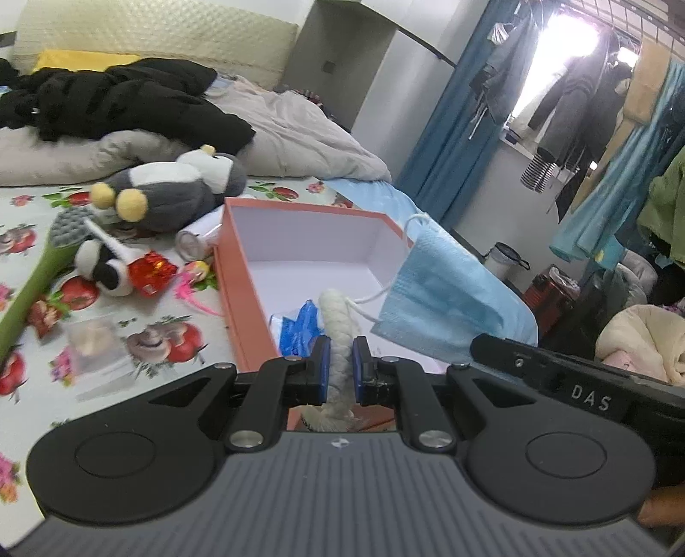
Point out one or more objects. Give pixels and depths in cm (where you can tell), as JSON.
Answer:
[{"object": "white rope", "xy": [339, 343]}, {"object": "box", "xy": [240, 296], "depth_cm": 35.9}]

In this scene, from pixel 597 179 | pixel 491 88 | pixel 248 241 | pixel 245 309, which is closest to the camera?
pixel 245 309

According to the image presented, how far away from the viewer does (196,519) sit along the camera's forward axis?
0.116 feet

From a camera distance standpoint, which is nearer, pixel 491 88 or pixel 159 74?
pixel 159 74

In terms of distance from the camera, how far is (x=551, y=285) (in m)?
1.490

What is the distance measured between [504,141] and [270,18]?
1.866 metres

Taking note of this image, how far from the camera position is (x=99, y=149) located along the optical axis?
1.688 ft

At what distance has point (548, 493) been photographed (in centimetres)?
3.7

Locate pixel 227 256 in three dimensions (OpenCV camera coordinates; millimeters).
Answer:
(-155, -16, 415)

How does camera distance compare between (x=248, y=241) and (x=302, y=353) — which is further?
(x=248, y=241)

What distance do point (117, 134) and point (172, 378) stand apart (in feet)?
1.833

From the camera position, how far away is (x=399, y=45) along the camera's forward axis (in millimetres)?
1700

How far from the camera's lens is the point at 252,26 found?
1.508 m

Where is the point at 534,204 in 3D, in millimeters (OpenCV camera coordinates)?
(1417, -473, 2020)

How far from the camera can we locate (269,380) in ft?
0.286

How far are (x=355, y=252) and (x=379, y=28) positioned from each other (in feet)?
6.180

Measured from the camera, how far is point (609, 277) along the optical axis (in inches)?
48.24

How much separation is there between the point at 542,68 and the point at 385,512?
2.172 metres
